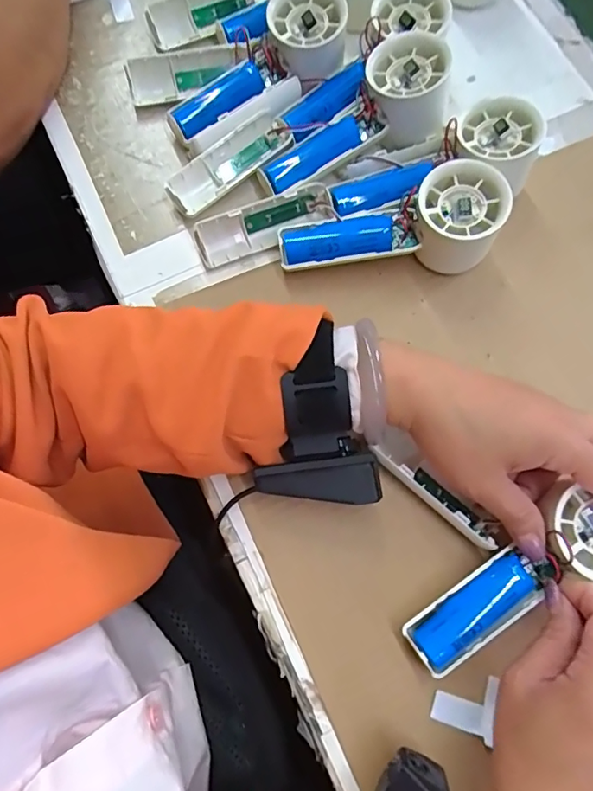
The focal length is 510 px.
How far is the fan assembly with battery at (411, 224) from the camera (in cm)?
34.5
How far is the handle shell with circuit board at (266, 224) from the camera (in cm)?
36.4
